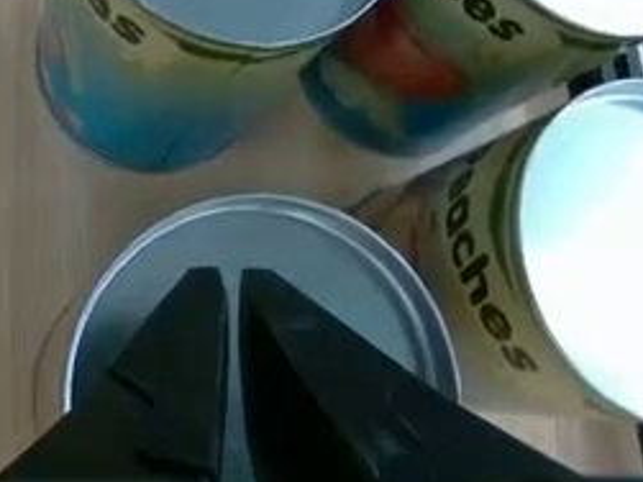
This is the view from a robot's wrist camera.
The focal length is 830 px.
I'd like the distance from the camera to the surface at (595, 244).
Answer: 16.5 centimetres.
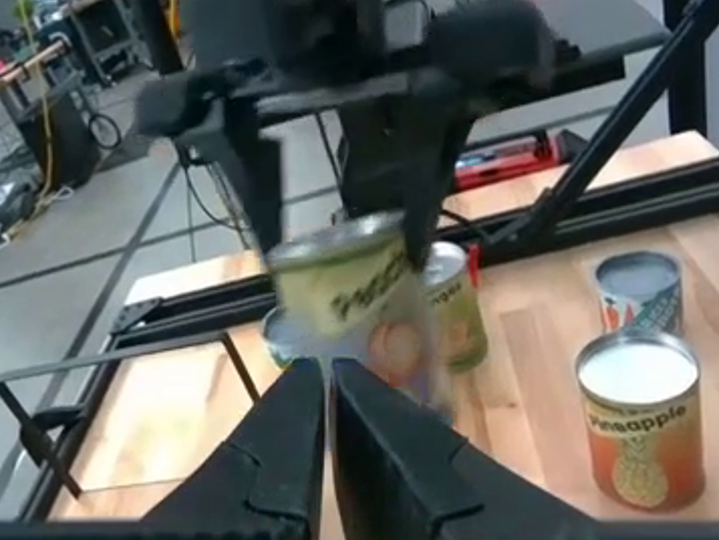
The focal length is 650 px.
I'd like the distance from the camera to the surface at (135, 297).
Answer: 88.5 centimetres.
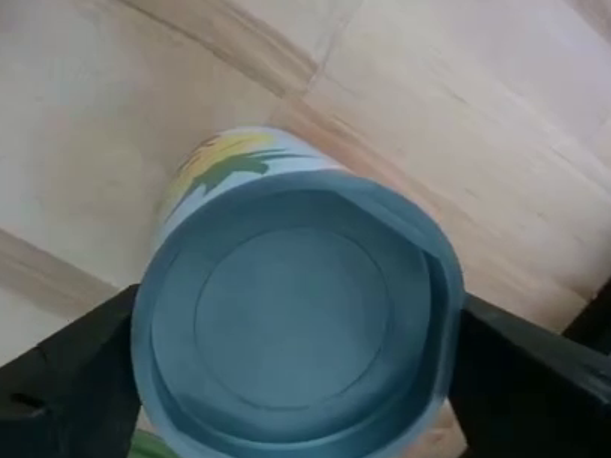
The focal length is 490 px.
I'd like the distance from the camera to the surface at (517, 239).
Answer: 18.2 centimetres.
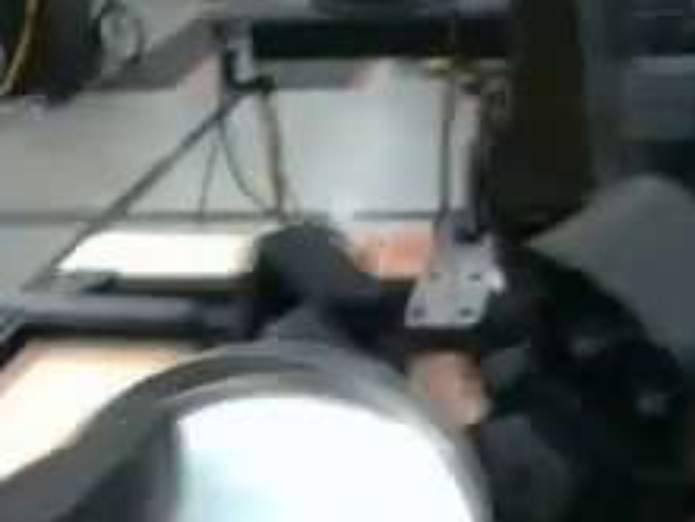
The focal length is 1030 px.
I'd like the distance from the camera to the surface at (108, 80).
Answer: 489.5 centimetres.
